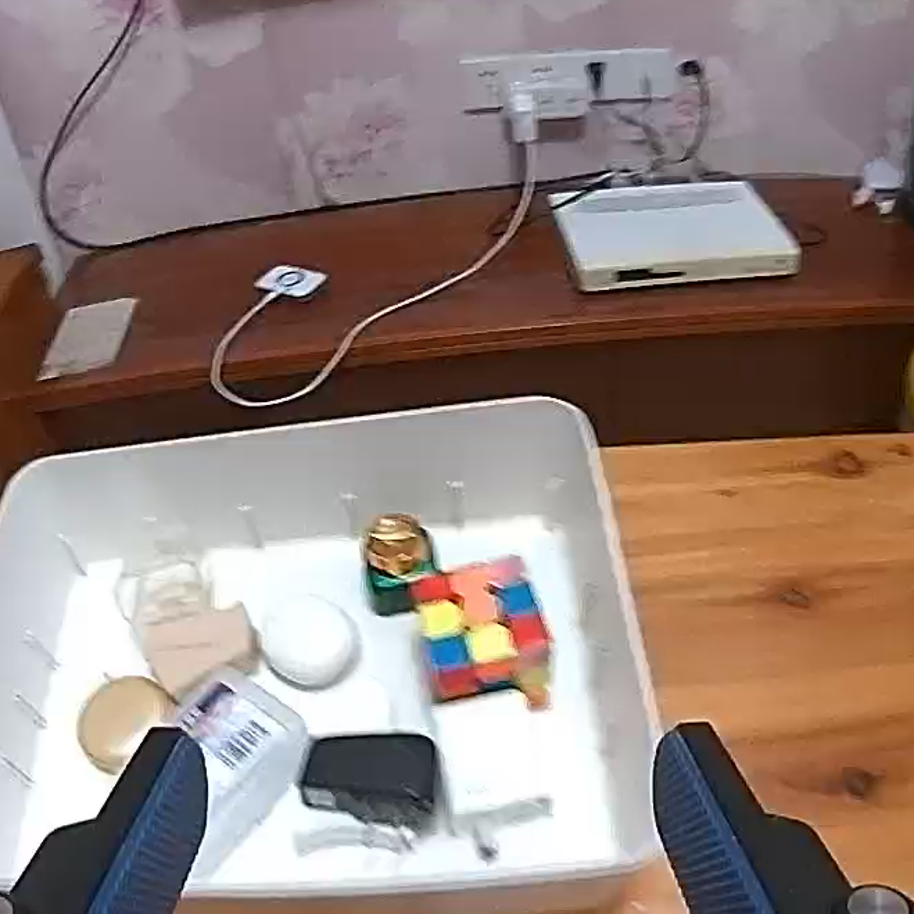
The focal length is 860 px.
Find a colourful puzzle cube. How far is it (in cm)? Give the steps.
Location: (486, 637)
Endpoints: (470, 565), (494, 688)
Apparent size = sqrt((494 - 470)^2 + (688 - 565)^2) = 125 px
Physical size ≈ 5.7 cm
Depth = focal length * physical size / apparent size = 860 * 5.7 / 125 = 39.2 cm
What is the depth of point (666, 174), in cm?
130.5
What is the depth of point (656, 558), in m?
0.455
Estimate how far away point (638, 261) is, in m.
1.078
